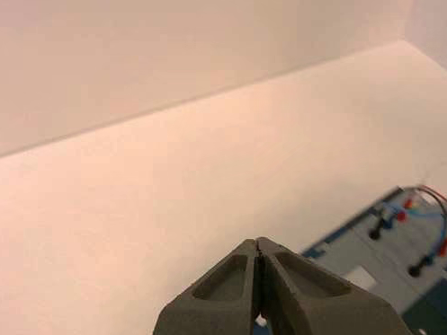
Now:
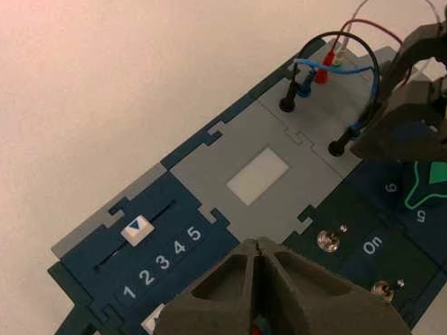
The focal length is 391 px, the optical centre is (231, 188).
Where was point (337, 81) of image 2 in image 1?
[414, 220]
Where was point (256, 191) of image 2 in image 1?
hidden
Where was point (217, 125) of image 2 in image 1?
[321, 245]
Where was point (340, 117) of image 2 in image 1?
[417, 247]
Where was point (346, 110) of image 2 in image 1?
[422, 243]
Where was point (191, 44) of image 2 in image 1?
[296, 183]
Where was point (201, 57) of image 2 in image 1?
[303, 193]
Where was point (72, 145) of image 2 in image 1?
[205, 249]
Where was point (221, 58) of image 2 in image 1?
[319, 195]
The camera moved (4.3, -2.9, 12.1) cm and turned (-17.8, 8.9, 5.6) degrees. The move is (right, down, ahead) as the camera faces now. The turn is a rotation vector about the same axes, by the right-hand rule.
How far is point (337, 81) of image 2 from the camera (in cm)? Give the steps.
Same point in image 1: (414, 220)
Lens distortion: small
Corrected for the turn = (414, 220) rotated by (17.8, -8.9, -5.6) degrees = (345, 84)
Parallax in x = 345 − 337 = 8 px, too small to triangulate
Depth by eye ≈ 34.9 cm
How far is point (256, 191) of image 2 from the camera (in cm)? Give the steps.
Same point in image 1: hidden, so can't triangulate
Depth by eye ≈ 30.1 cm
